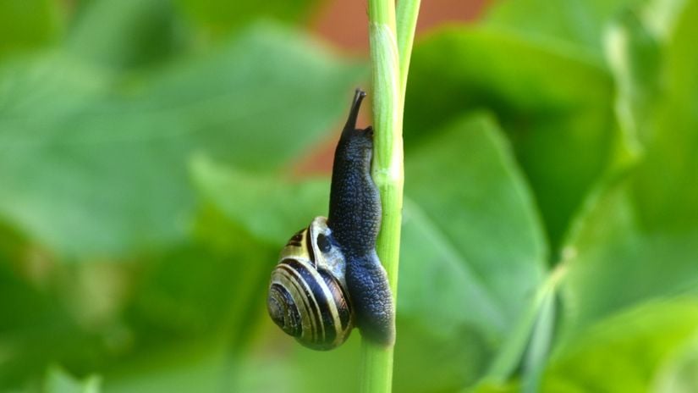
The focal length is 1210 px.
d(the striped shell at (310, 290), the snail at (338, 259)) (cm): 0.6
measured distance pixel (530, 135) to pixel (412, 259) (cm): 5.4
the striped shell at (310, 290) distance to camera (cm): 18.9
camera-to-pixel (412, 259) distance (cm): 22.1
